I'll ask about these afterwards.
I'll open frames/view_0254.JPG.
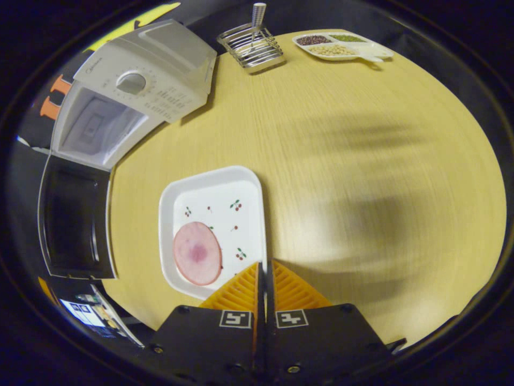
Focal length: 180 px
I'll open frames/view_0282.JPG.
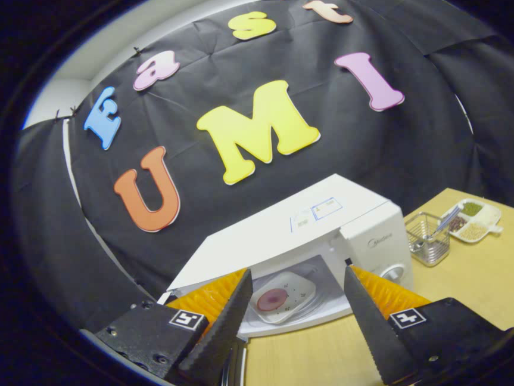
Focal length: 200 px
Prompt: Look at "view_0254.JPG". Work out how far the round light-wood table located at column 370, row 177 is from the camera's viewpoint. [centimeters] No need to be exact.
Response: 13 cm.

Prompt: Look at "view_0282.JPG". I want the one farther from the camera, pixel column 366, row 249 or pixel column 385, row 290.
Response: Pixel column 366, row 249.

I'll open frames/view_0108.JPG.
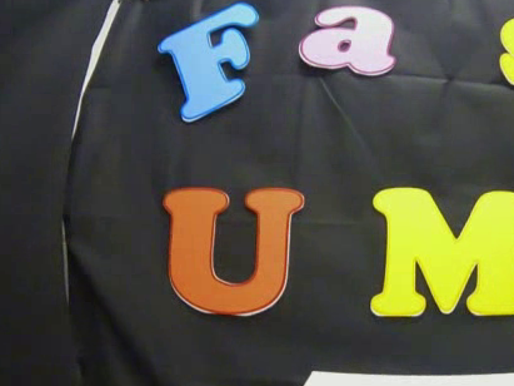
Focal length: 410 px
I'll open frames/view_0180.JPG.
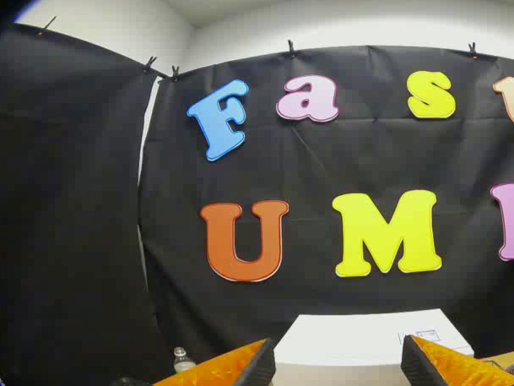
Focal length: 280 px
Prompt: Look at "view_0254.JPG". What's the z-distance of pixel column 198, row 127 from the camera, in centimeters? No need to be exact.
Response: 24 cm.

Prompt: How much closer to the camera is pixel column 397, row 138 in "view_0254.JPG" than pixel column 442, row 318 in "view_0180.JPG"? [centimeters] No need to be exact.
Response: 32 cm.

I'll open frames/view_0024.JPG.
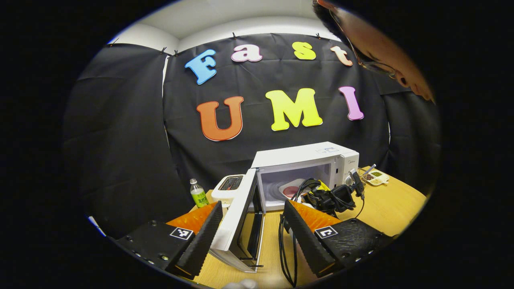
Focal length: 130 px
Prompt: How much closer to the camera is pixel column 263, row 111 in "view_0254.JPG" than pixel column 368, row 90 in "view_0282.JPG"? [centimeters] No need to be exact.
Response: 30 cm.

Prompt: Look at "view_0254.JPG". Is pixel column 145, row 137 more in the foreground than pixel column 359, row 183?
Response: No.

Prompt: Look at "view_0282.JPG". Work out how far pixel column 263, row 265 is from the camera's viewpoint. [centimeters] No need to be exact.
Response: 24 cm.

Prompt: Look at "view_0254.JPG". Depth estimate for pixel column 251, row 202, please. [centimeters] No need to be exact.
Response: 17 cm.

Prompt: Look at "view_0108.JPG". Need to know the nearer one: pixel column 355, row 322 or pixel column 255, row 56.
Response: Pixel column 355, row 322.

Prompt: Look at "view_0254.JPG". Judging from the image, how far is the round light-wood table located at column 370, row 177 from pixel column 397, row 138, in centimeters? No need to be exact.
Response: 7 cm.

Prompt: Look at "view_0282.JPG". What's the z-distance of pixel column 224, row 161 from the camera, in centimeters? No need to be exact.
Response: 62 cm.

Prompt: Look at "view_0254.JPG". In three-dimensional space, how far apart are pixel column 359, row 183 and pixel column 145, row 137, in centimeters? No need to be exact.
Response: 42 cm.

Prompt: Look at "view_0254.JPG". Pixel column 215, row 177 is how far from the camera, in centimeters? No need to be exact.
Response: 19 cm.

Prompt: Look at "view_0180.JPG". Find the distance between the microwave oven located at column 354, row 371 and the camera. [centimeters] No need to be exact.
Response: 35 cm.

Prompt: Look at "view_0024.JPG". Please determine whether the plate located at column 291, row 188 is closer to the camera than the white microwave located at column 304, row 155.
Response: No.

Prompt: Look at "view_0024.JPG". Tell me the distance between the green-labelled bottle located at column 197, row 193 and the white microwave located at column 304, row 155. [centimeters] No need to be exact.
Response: 45 cm.

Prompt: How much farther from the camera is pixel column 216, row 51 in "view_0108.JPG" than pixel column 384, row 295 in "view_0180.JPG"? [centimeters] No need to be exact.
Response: 21 cm.

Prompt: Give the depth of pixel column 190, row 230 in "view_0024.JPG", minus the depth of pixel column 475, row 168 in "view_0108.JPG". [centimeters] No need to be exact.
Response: -66 cm.

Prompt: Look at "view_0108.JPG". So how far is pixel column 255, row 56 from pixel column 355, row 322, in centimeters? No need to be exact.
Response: 70 cm.

